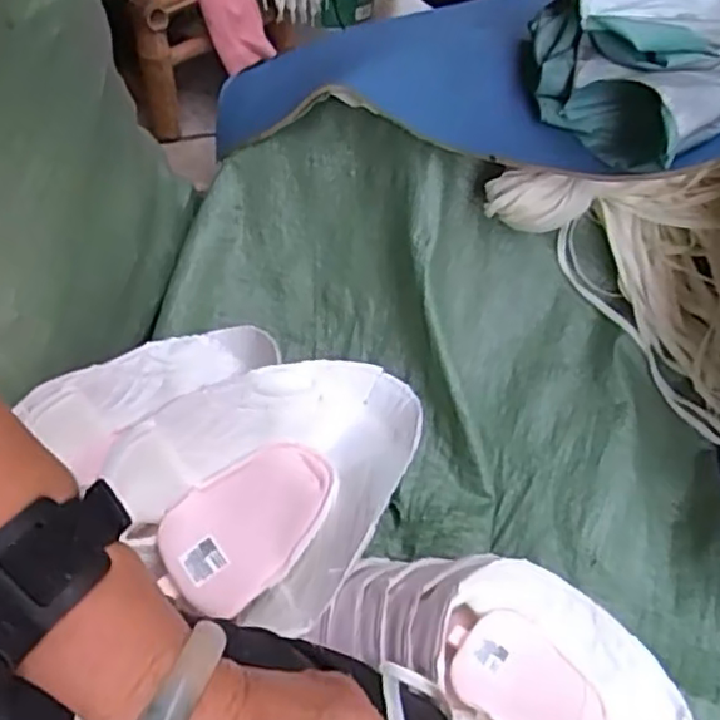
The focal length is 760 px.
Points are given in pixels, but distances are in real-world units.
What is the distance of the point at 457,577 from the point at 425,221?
0.37m

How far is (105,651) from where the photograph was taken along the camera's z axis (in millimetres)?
254

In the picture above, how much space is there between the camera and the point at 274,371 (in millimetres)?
517

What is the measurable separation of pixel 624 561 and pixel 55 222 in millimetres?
616

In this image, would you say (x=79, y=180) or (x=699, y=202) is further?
(x=699, y=202)

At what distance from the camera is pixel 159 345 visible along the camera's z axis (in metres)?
0.63

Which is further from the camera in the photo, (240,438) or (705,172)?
(705,172)

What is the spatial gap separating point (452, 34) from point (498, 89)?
0.534 ft

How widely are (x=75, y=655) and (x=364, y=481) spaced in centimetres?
26.3

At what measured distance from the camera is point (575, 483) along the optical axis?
795 millimetres

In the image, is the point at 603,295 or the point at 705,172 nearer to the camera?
the point at 705,172

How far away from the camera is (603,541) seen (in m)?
0.77

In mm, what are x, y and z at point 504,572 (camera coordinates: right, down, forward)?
(113, 166, 612)

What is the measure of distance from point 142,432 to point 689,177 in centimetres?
56.7

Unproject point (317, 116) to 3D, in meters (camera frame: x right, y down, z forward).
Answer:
(-0.048, -0.278, 0.853)

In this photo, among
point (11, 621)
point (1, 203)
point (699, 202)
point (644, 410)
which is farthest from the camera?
point (644, 410)

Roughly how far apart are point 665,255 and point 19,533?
2.315 ft

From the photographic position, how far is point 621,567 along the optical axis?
76.5 centimetres

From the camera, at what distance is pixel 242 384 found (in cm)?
51.2

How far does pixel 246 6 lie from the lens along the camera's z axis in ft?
3.74

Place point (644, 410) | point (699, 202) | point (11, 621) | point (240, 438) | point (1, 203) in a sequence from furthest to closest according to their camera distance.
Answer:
point (644, 410), point (699, 202), point (1, 203), point (240, 438), point (11, 621)

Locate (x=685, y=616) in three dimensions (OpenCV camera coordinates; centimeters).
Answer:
(30.7, 24.1, 74.4)

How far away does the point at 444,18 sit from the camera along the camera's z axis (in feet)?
3.15
